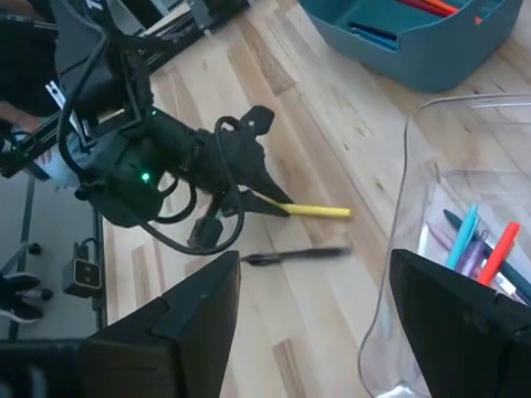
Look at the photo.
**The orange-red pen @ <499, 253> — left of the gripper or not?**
no

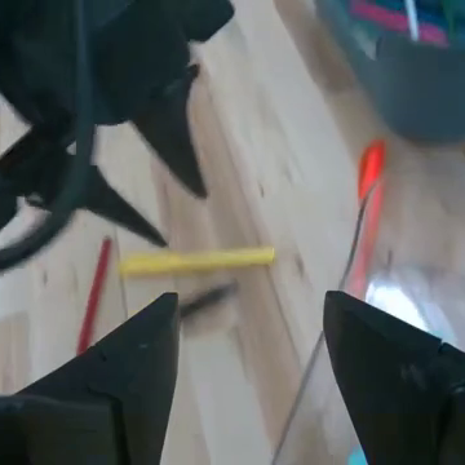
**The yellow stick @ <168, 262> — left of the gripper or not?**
yes

